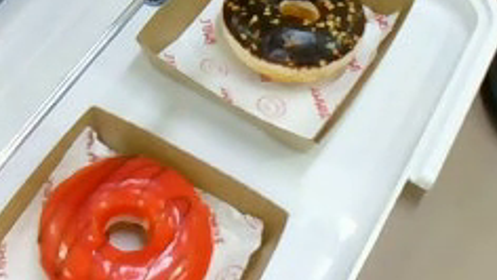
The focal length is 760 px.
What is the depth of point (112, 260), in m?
0.38
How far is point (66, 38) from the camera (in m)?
0.48
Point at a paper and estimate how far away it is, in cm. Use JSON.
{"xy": [300, 110], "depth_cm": 47.7}
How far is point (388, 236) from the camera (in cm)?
45.0
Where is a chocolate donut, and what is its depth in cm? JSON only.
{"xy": [291, 11], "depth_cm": 48.8}
